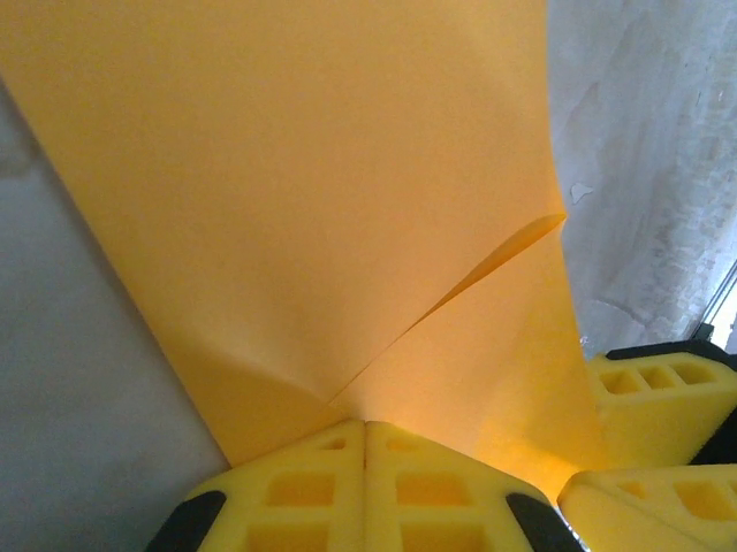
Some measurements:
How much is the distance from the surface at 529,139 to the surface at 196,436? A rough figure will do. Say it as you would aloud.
Ten centimetres.
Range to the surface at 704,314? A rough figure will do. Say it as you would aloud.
Forty centimetres.
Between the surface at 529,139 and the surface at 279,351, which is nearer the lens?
The surface at 279,351.
